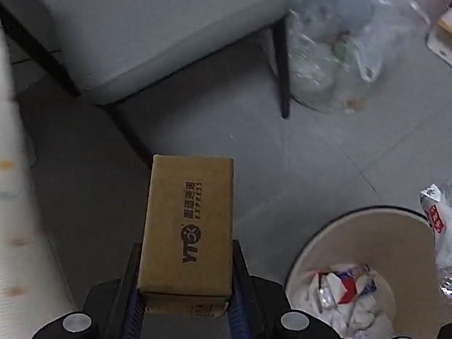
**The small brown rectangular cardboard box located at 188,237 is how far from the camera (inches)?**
Roughly 4.0 in.

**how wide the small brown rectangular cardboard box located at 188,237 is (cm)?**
Roughly 2.5 cm.

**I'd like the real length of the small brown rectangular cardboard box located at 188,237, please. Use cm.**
Roughly 4.9 cm.

